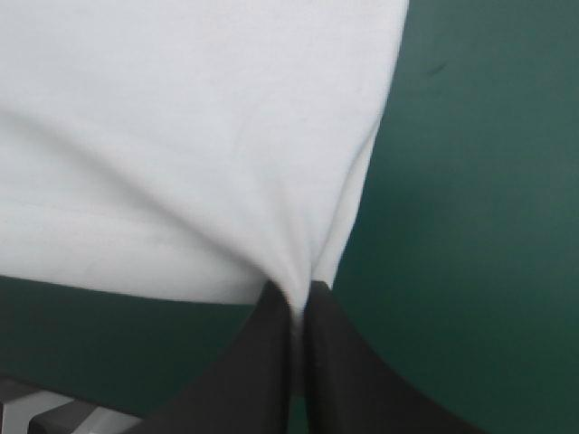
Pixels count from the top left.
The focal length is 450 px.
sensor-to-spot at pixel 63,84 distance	20 centimeters
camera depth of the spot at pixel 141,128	20 centimeters
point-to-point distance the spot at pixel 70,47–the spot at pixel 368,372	19 centimeters
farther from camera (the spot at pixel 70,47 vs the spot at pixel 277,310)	the spot at pixel 70,47
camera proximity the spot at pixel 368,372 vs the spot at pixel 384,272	the spot at pixel 368,372
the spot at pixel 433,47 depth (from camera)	19 centimeters
